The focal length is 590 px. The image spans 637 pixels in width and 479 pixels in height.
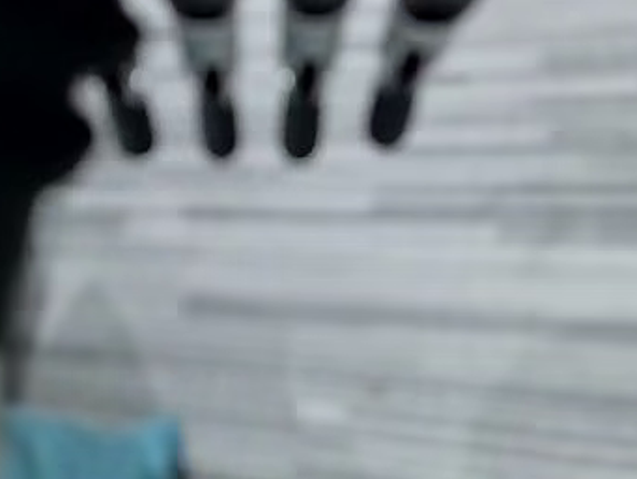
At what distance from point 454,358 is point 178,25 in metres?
0.479

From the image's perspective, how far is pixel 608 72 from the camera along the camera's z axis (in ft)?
2.025

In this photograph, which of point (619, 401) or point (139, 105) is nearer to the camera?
point (139, 105)

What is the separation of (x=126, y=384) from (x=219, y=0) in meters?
0.552

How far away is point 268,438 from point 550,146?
39.2 centimetres

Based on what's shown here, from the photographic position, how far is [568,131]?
602 mm

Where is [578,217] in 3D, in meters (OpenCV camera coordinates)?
(0.239, -0.020, 0.571)

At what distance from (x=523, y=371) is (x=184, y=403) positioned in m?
0.318

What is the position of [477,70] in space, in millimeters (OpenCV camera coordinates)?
(166, -178, 644)

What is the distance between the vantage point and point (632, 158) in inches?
22.93

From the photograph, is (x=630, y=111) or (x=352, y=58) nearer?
(x=630, y=111)

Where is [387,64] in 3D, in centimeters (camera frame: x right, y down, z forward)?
(1.5, -3.8, 13.1)

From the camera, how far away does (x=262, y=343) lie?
580mm

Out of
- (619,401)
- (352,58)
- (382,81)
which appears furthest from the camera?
(352,58)

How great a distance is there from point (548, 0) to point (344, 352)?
1.419ft

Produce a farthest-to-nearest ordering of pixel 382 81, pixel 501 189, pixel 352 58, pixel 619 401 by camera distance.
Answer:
pixel 352 58, pixel 501 189, pixel 619 401, pixel 382 81

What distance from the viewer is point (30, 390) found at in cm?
60.4

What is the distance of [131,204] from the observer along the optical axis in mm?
659

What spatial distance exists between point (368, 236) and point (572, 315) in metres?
0.195

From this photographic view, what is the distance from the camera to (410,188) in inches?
24.04

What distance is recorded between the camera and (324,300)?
58.5 cm

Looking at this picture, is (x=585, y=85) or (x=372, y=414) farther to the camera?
(x=585, y=85)

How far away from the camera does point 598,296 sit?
544 millimetres
